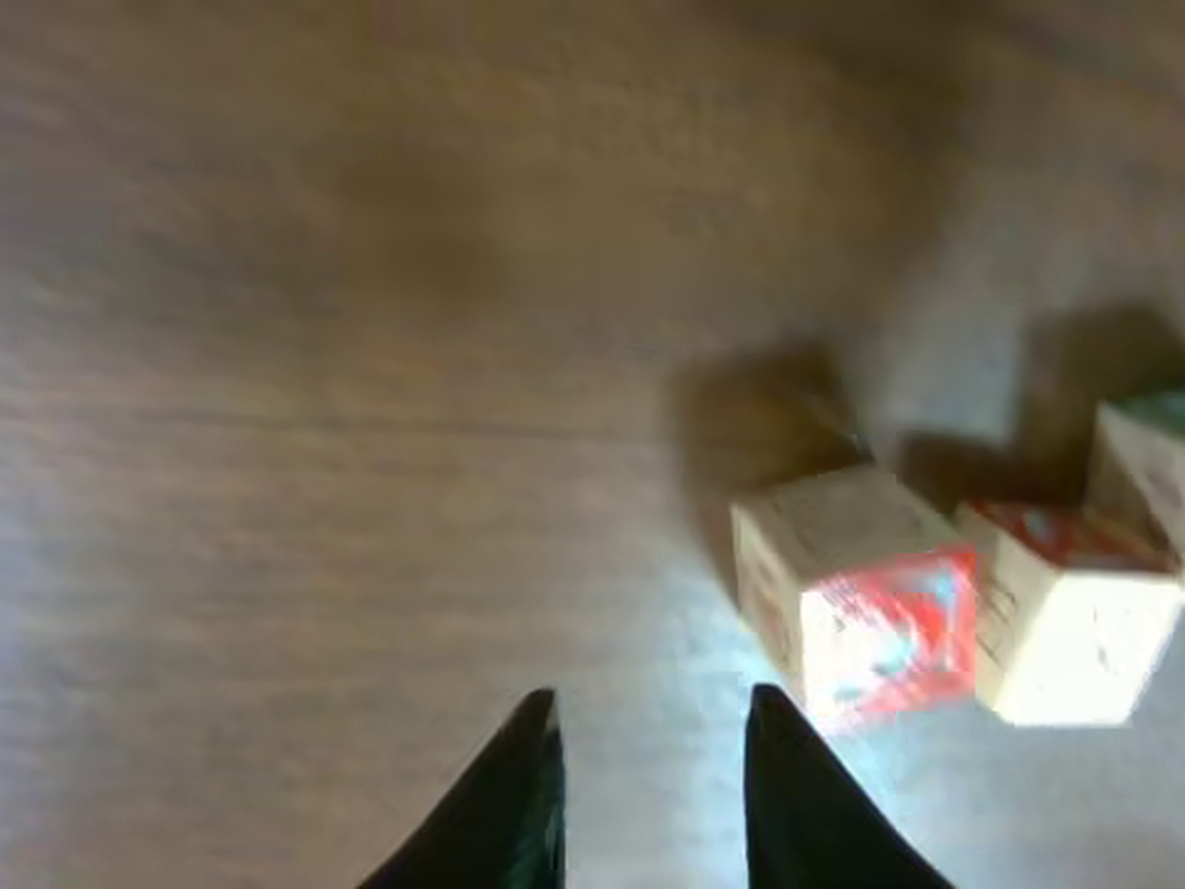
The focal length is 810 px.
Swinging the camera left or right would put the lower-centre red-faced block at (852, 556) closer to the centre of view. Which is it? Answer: Right.
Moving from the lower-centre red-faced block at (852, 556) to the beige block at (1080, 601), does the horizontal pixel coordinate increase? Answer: Yes.
